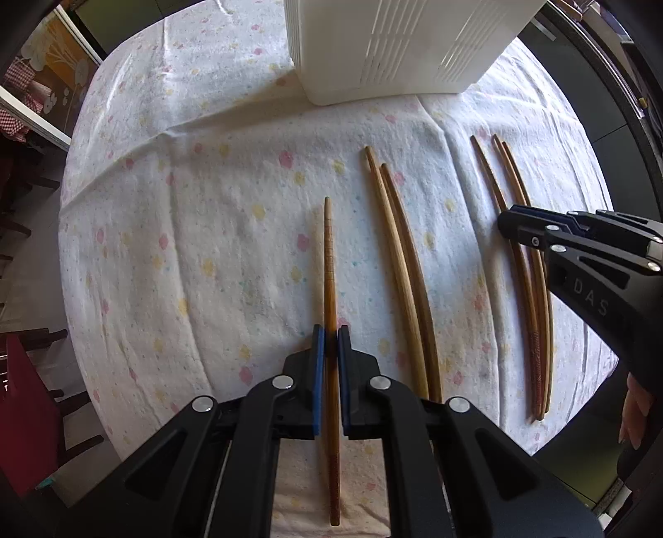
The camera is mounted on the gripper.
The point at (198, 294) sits 5 inches from the camera.
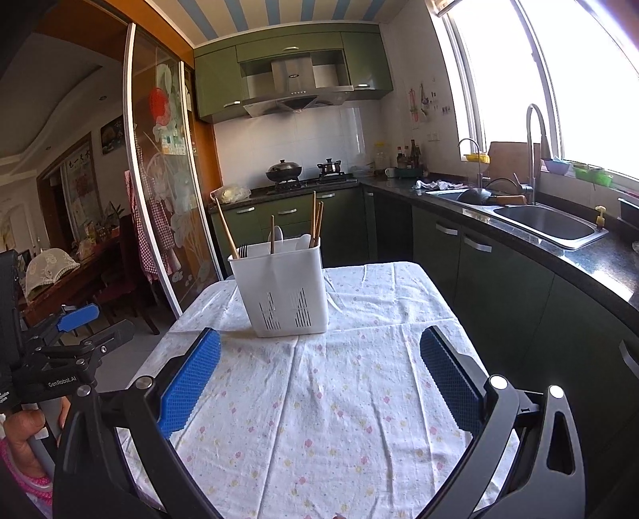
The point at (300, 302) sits 16 inches from the camera.
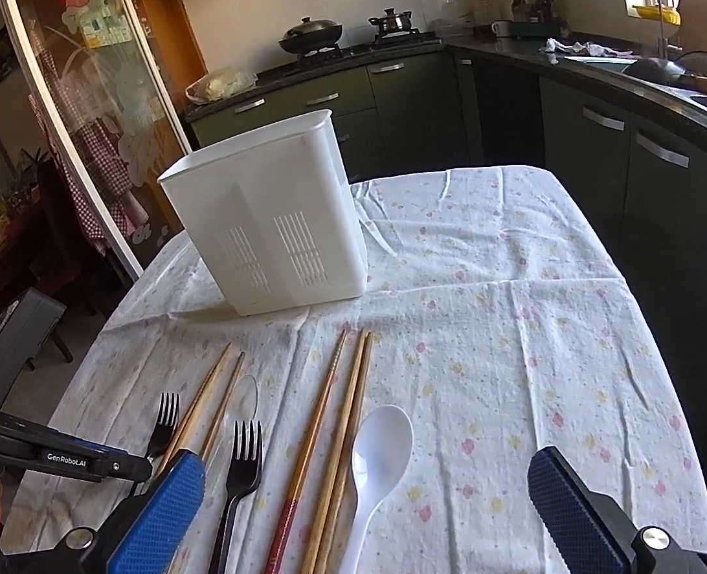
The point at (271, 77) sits 71 inches from the camera.
